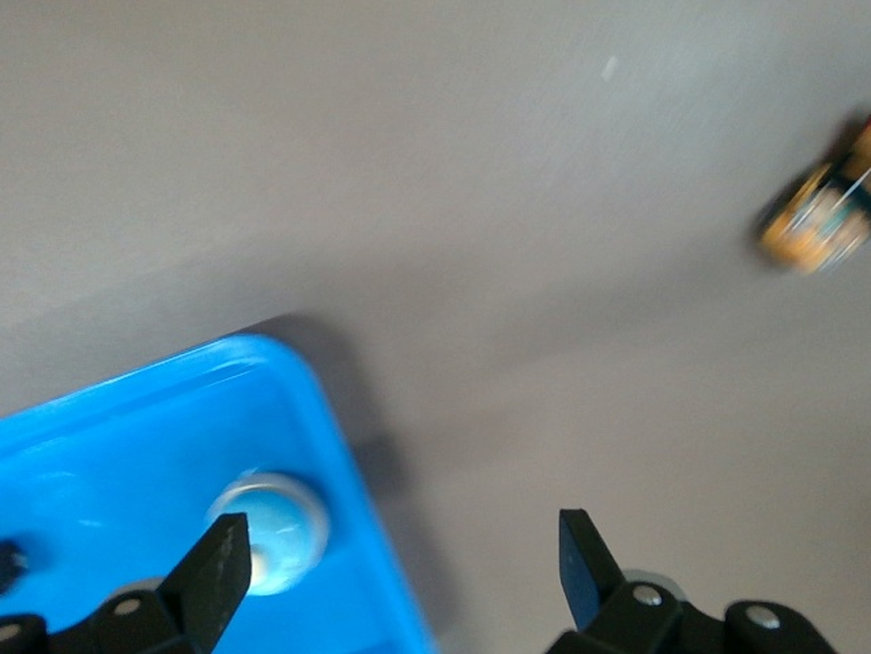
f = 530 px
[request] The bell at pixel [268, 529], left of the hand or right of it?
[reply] Hmm, left.
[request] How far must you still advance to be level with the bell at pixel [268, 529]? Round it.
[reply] Around 10 centimeters to go.
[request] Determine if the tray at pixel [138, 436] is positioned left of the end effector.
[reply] yep
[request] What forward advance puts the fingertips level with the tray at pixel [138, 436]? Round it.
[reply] About 13 centimeters, forward only.
